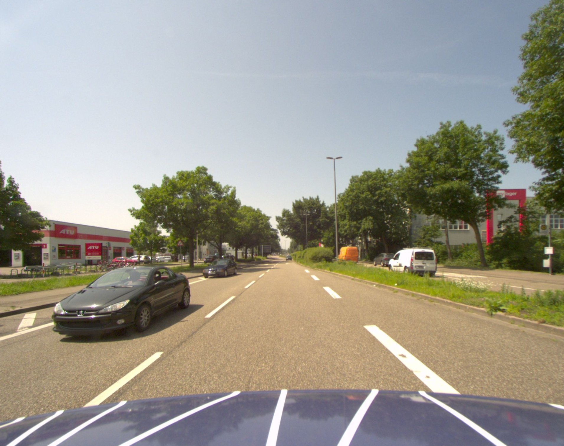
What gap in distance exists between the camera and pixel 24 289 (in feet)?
38.5

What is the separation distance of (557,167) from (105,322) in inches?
762

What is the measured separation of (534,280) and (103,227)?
201 feet

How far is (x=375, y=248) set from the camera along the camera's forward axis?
53.9 meters

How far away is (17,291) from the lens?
11.4 meters

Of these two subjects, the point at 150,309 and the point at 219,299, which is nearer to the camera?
the point at 150,309

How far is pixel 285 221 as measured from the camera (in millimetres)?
60827

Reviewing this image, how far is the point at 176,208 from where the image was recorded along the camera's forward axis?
24203 mm

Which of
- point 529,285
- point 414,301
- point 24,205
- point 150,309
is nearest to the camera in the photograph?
point 150,309

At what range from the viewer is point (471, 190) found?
2534cm

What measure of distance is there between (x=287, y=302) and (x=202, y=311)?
285cm

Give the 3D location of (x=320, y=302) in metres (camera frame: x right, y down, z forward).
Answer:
(1.31, 2.70, 8.83)

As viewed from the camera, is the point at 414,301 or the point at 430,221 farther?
the point at 430,221

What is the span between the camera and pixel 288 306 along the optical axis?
8302mm

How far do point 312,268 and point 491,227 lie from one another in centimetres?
4271

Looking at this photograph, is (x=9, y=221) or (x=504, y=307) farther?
(x=9, y=221)

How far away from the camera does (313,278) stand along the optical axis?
17.4 metres

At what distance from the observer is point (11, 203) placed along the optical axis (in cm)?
2159

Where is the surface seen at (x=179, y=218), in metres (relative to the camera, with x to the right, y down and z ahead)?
(-10.57, -0.40, 28.21)

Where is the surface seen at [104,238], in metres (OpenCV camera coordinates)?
(-34.14, 3.20, 52.00)

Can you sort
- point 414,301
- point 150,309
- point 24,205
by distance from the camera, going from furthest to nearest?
point 24,205, point 414,301, point 150,309

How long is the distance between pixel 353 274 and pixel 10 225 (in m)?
24.4

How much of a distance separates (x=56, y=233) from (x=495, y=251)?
57.3 m
